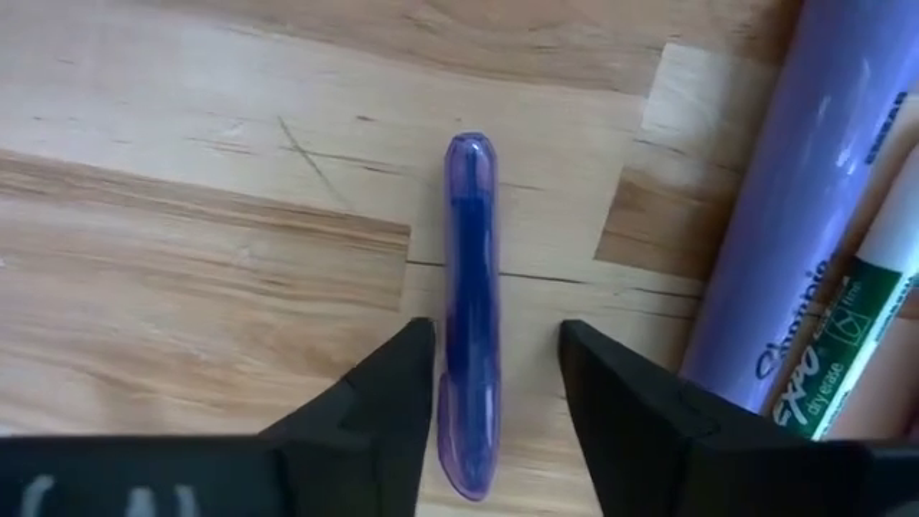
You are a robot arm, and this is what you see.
- Is the separation between the thick purple marker at (796, 216) and the tool tip below 4 cm? True or false?
- false
- In the left-right direction, how far is the white-and-green marker at (862, 338) from the fingers? Answer in a sentence.
- The horizontal offset in the image from the tool tip to the white-and-green marker at (862, 338) is 7 cm right.
- Check whether the small purple marker at (468, 300) sits less than 1 cm away from the jaw tips. True or false?
- false
- Find the distance between the white-and-green marker at (862, 338) and the camera. Answer in a sentence.
- The camera's distance to the white-and-green marker at (862, 338) comes out to 9 cm.
